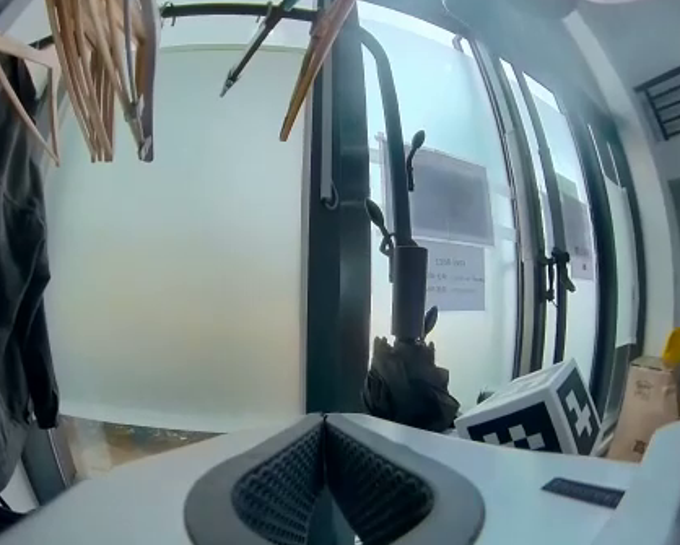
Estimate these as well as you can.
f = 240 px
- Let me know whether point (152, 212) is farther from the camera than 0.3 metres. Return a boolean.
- True
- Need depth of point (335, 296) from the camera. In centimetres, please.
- 58.0 centimetres.
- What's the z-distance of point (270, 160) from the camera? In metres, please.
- 0.625 metres.
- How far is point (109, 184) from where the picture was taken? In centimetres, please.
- 50.0 centimetres.
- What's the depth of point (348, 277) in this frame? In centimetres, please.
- 61.9 centimetres.
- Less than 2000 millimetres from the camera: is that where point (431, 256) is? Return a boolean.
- True
